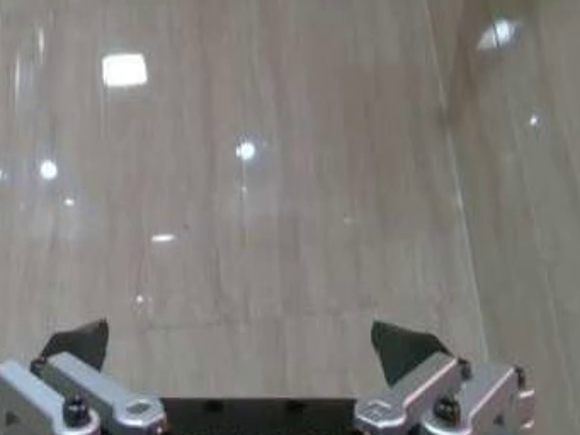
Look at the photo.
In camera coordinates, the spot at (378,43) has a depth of 135.4 centimetres.
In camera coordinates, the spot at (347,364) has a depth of 118.3 centimetres.
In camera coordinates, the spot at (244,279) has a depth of 119.0 centimetres.
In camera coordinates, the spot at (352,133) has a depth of 129.4 centimetres.
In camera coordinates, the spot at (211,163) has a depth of 123.3 centimetres.
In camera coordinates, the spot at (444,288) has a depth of 124.3 centimetres.
